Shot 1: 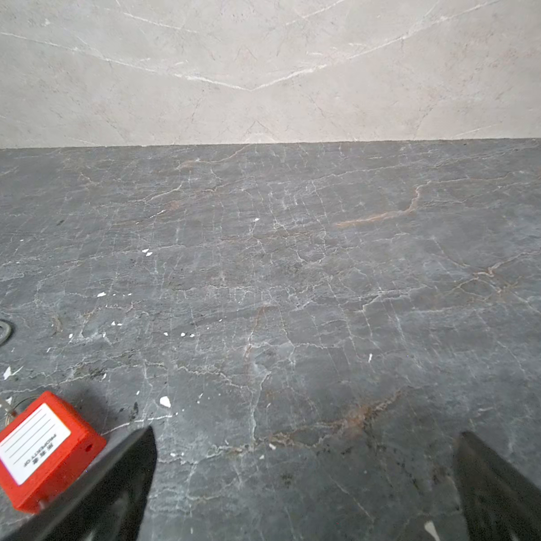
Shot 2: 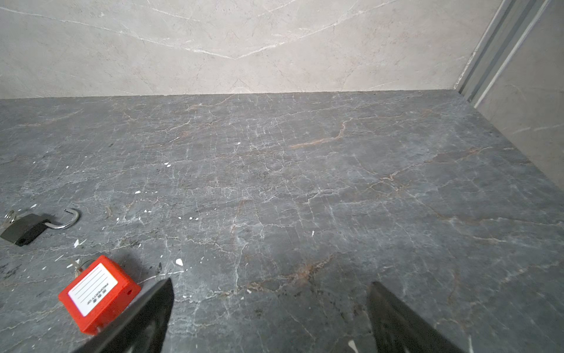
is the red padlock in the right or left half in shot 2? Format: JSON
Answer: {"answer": "left"}
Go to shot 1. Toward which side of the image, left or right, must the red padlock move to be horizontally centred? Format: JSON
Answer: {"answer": "right"}
